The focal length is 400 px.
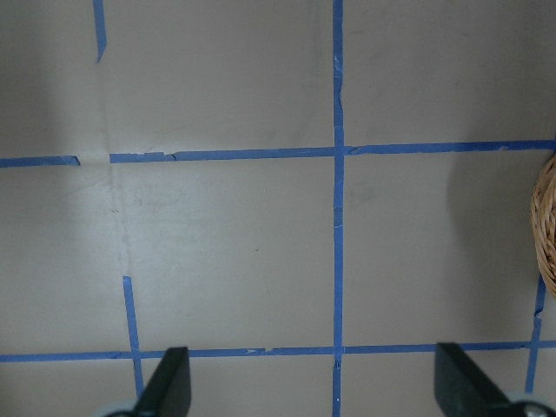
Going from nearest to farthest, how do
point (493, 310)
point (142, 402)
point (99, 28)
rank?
1. point (142, 402)
2. point (99, 28)
3. point (493, 310)

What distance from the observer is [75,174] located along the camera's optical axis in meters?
0.442

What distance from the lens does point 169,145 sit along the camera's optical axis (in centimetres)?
43.5

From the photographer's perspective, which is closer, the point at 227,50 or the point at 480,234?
the point at 227,50

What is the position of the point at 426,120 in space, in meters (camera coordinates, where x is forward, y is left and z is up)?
(0.428, -0.153, 0.091)

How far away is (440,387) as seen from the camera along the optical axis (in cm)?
14.1

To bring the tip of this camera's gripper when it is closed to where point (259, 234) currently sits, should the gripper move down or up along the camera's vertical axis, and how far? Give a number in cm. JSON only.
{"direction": "up", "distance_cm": 2.7}

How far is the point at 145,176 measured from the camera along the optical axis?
1.452 ft

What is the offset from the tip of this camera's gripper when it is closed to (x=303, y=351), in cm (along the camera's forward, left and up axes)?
(32.9, -1.4, -11.7)

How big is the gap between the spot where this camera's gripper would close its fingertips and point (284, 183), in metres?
0.297

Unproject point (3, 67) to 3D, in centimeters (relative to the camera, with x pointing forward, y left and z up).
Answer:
(41.8, 29.3, 14.5)

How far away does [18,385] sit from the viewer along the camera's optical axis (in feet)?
1.642

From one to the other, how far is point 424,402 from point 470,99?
370 millimetres

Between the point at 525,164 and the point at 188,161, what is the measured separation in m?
0.369

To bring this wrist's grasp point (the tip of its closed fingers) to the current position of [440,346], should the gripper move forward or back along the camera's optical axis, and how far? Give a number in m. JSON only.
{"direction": "back", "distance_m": 0.018}

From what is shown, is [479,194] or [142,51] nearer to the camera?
[142,51]

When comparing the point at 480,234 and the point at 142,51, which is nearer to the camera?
the point at 142,51

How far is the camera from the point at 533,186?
17.42 inches

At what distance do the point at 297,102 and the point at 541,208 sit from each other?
0.858ft

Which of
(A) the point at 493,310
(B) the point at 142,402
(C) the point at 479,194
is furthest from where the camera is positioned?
(A) the point at 493,310

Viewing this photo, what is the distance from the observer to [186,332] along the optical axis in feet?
1.586

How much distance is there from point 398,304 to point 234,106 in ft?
0.969

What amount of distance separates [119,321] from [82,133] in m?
0.224

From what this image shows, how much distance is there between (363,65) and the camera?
417mm

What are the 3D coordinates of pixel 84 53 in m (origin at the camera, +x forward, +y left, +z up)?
(0.415, 0.206, 0.158)

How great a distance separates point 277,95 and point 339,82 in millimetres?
66

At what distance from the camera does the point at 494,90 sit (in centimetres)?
42.1
